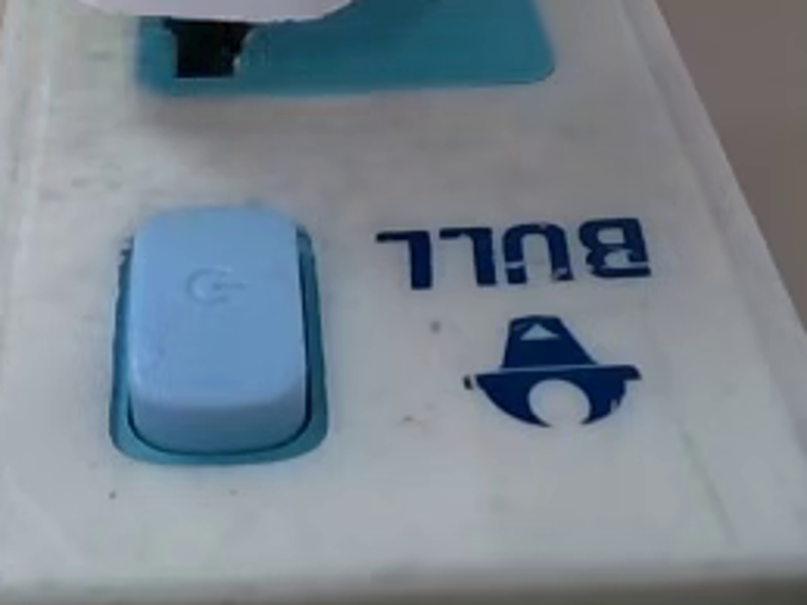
If someone accidentally deleted half the image and the blue switch survived, which half went, left or right?
right

Relative to the blue switch, is steering to the left a move toward or away from it?
toward

